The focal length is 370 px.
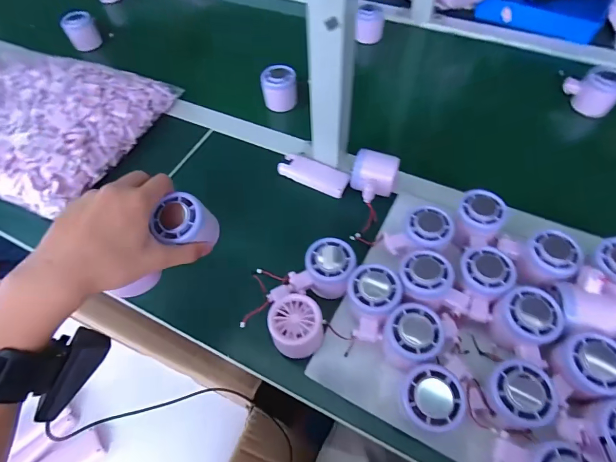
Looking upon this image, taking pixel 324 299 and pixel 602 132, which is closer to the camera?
pixel 324 299

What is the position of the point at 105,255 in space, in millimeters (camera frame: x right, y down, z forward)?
(-161, 19, 290)

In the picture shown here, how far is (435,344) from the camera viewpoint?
34.7 centimetres

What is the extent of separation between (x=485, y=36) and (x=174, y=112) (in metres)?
0.631

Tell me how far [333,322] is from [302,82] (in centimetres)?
83.7

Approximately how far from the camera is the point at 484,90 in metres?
0.785

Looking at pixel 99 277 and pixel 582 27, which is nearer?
pixel 99 277

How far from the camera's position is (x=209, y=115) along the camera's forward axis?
0.630m

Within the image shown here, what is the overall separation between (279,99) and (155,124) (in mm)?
211

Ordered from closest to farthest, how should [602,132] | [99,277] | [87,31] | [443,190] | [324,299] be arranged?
[99,277], [324,299], [443,190], [87,31], [602,132]

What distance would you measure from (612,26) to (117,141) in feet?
3.078

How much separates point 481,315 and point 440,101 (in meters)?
0.623

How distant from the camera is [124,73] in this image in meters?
0.594

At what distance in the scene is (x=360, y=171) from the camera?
0.490 m

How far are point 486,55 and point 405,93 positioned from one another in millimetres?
184

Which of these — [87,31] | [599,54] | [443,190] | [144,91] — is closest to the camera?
[443,190]

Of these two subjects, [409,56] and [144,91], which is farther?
[409,56]

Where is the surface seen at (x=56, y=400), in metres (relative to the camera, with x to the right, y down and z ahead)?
(-0.197, 0.133, 0.286)

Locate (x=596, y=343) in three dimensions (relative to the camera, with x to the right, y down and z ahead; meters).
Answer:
(0.270, 0.106, 0.342)

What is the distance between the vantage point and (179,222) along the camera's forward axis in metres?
0.358

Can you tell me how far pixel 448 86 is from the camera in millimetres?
826

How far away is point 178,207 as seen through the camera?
363 millimetres

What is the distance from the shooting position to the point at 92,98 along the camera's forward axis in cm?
55.5
